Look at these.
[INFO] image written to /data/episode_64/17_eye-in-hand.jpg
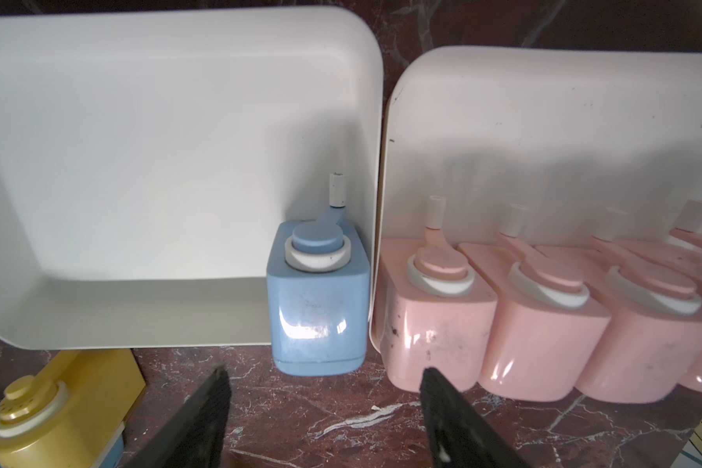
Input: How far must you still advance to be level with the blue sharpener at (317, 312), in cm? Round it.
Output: 4
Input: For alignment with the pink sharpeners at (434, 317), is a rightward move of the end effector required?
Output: yes
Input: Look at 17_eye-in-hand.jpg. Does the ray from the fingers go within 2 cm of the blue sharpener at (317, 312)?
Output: yes
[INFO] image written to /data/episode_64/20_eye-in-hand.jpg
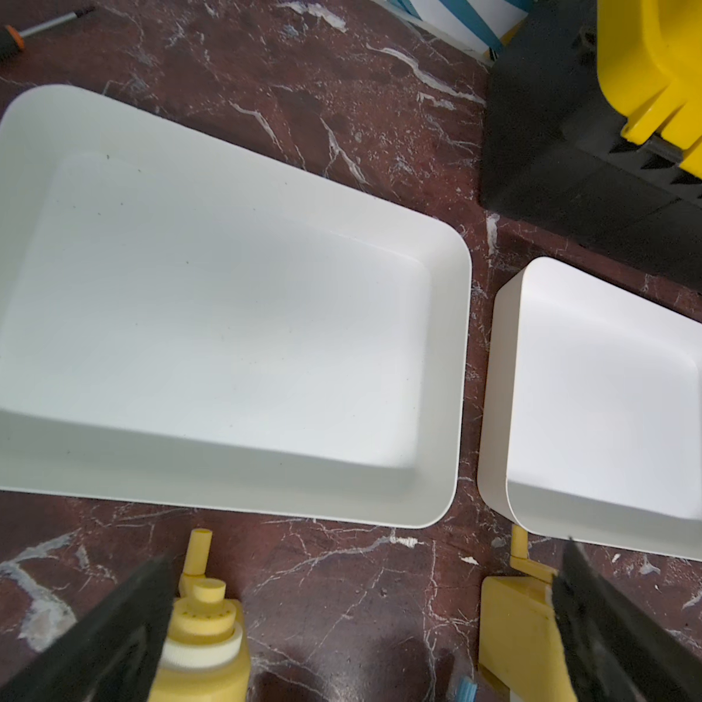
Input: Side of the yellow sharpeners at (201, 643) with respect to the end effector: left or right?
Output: left
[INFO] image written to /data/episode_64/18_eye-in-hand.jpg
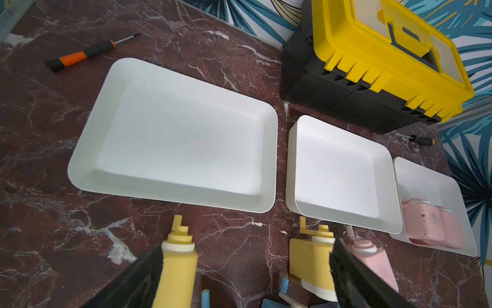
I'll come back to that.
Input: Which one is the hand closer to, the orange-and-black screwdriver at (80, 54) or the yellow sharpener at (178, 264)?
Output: yellow sharpener
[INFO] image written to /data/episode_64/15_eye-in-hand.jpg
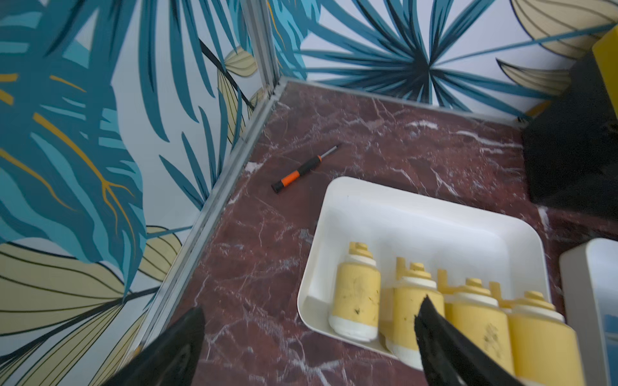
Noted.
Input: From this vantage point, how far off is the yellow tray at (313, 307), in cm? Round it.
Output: 28
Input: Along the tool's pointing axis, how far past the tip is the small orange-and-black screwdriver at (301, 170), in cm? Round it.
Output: 27
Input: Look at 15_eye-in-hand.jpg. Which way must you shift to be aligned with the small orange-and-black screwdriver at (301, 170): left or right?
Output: left
